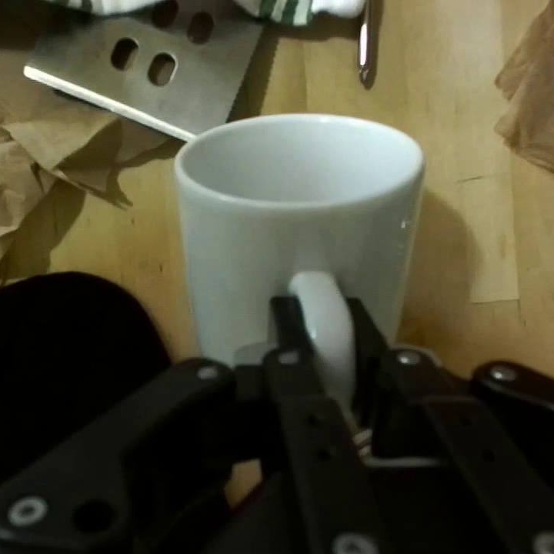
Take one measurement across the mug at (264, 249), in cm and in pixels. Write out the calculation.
True size ≈ 7.4 cm
Opposite edges: (182, 235), (406, 273)
Size in the image = sqrt((406 - 182)^2 + (273 - 235)^2) = 227 px
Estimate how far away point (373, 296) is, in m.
0.177
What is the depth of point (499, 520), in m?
0.073
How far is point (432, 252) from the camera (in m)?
0.267
